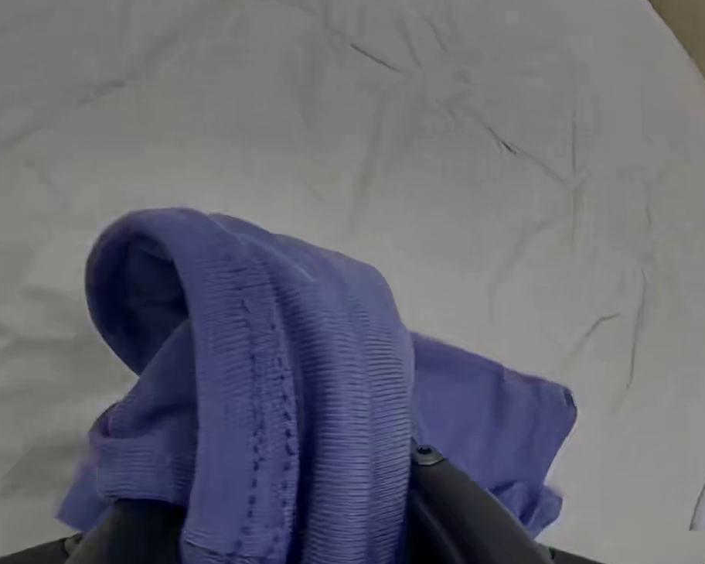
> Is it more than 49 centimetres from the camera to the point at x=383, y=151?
No.
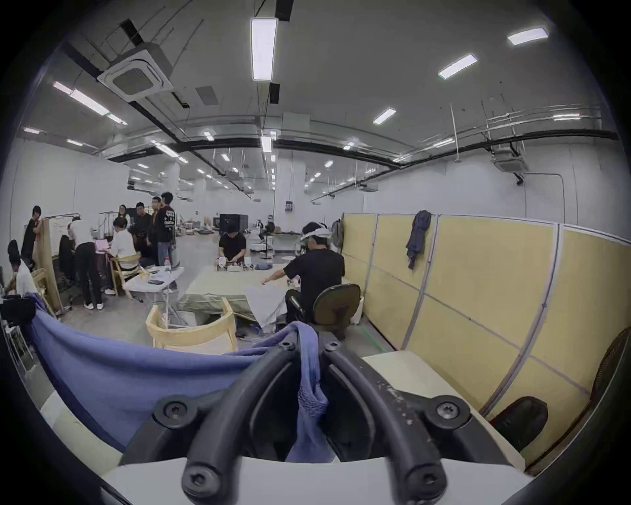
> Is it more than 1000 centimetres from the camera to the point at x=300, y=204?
No.
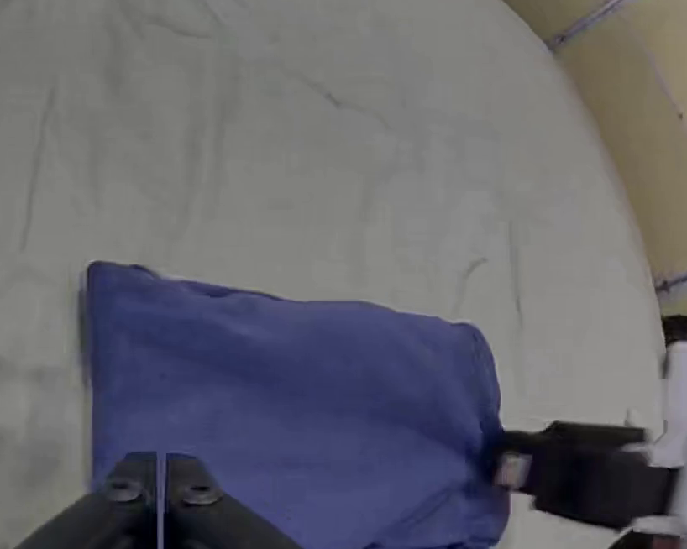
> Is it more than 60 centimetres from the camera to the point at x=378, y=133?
No.
